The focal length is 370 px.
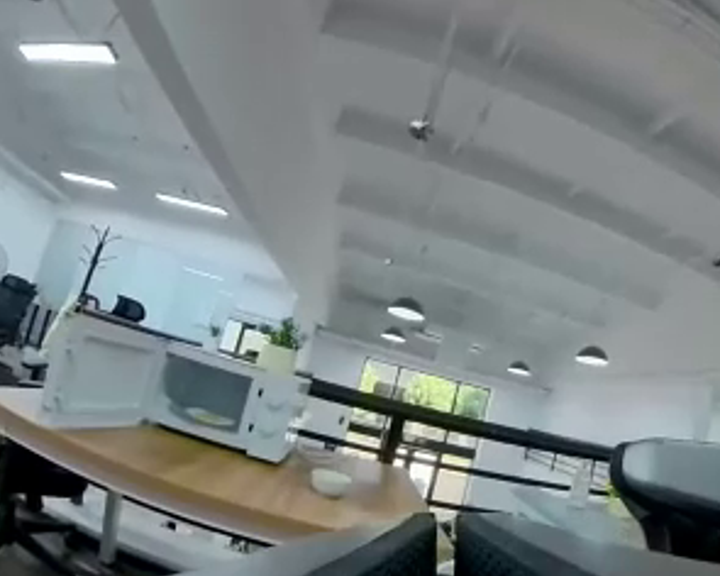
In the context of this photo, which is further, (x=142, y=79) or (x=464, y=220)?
(x=464, y=220)

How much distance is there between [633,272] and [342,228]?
438.3cm

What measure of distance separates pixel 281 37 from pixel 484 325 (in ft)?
17.445

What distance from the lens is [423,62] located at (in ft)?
9.390

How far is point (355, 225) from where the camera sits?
5.625 m

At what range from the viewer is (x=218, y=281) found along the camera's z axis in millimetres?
5805

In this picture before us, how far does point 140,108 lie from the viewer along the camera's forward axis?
12.249ft

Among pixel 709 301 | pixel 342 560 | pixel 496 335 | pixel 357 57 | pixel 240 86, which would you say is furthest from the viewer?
pixel 496 335

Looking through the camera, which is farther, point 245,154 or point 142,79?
point 142,79

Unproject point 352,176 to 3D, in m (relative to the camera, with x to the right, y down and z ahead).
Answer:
(-0.115, -1.439, 4.798)

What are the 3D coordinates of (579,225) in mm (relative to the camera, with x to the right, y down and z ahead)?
(2686, -846, 4081)

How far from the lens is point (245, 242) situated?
18.870 ft

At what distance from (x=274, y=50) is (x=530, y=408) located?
629.2 centimetres

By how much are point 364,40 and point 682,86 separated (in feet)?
7.999

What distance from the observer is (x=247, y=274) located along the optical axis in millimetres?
5793

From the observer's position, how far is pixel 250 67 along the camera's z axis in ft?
7.044

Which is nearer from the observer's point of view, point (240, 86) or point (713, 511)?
point (713, 511)

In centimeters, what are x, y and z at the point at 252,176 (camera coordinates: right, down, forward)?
(-81.8, -84.0, 280.5)

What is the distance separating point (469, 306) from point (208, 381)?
18.169 ft

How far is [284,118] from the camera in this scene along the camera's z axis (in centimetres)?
290.5

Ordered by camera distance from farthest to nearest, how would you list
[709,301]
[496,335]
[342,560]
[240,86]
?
[496,335]
[709,301]
[240,86]
[342,560]

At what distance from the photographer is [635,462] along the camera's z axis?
115 millimetres

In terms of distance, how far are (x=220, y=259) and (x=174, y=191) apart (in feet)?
4.032
